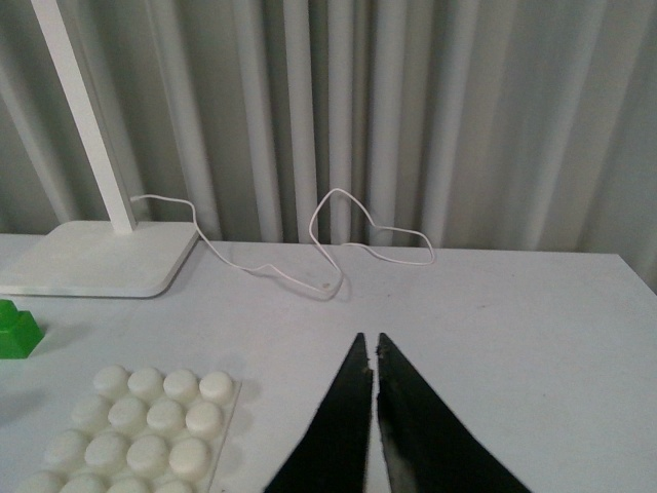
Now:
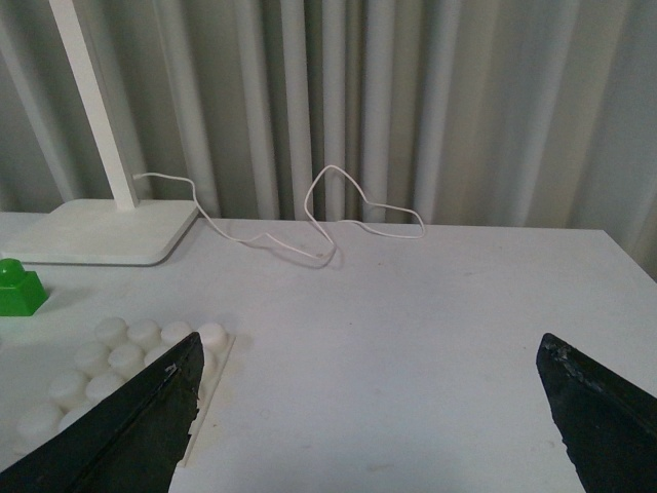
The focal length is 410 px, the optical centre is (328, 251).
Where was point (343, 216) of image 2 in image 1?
[349, 237]
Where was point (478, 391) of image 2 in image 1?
[498, 448]
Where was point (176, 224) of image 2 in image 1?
[176, 250]
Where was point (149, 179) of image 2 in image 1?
[147, 200]
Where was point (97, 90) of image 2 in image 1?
[90, 113]
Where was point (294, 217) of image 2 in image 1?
[298, 239]
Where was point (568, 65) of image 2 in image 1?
[586, 86]
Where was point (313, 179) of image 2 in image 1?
[318, 202]
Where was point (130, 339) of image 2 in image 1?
[131, 391]
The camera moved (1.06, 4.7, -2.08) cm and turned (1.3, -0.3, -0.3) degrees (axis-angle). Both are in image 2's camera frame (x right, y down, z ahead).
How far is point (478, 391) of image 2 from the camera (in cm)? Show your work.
Match in image 1: (498, 448)
Lens distortion: small
With the camera's turn undone = (498, 448) rotated by (-1.3, 0.3, 0.3) degrees = (501, 461)
Parallax in y = 461 - 391 = 70 px
Pixels from centre = 461 - 251 = 210 px
Depth = (focal length · move down - pixels from centre · move ahead) / parallax = (410 · 4.7 - 210 · (-2.08)) / 70 = (1927 - (-436.8)) / 70 = 2363.8 / 70 = 33.8 cm
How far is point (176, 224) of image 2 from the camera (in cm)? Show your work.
Match in image 1: (176, 250)
Lens distortion: small
With the camera's turn undone = (176, 250) rotated by (-1.3, 0.3, 0.3) degrees = (178, 259)
Parallax in y = 259 - 224 = 35 px
Pixels from centre = 259 - 251 = 8 px
Depth = (focal length · move down - pixels from centre · move ahead) / parallax = (410 · 4.7 - 8 · (-2.08)) / 35 = (1927 - (-16.64)) / 35 = 1943.64 / 35 = 55.5 cm
